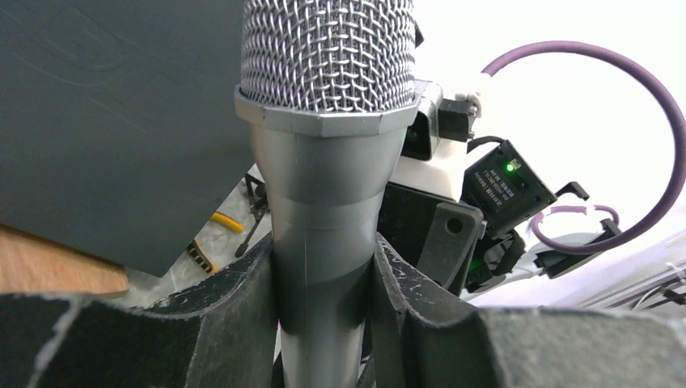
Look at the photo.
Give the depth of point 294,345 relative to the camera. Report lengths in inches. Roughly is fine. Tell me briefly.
Estimated at 5 in.
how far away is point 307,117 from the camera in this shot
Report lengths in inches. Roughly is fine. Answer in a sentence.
The depth is 3 in.
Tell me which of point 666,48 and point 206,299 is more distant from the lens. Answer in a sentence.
That would be point 666,48.
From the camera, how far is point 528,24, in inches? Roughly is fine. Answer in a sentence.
It's 27 in away.
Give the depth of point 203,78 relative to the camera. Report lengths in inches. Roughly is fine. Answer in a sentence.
It's roughly 11 in from the lens.
